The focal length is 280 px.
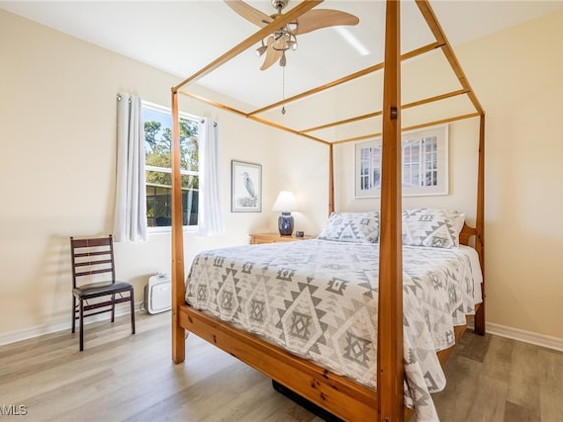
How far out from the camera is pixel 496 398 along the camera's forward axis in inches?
65.6

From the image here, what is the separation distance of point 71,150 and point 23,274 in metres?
1.15

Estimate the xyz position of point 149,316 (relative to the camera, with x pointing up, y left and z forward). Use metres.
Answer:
(-1.10, 1.37, 2.92)

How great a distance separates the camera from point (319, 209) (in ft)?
12.8

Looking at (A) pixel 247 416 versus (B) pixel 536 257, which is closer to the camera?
(A) pixel 247 416

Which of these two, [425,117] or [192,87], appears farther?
[192,87]

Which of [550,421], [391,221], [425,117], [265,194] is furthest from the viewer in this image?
[265,194]

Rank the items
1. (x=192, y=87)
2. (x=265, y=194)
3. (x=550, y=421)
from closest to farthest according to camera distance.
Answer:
(x=550, y=421) < (x=192, y=87) < (x=265, y=194)

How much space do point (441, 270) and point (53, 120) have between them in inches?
130

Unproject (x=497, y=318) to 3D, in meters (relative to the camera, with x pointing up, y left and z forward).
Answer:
(-0.97, -1.93, 2.60)

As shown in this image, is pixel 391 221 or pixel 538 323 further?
pixel 538 323

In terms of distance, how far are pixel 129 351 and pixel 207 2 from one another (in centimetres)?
277

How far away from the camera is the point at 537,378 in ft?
6.20

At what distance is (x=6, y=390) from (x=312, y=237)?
3032mm

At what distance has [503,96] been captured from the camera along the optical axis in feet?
8.44

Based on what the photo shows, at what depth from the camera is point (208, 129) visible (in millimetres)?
3645

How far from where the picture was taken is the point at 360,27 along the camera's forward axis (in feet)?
8.04

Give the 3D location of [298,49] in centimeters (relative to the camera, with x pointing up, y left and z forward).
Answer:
(159, -16, 281)

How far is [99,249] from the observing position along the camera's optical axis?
273cm

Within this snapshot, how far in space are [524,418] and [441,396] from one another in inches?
14.7

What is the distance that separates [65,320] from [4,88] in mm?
2046

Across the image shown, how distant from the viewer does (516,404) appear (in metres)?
1.62

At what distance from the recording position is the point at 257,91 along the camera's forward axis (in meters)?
3.86
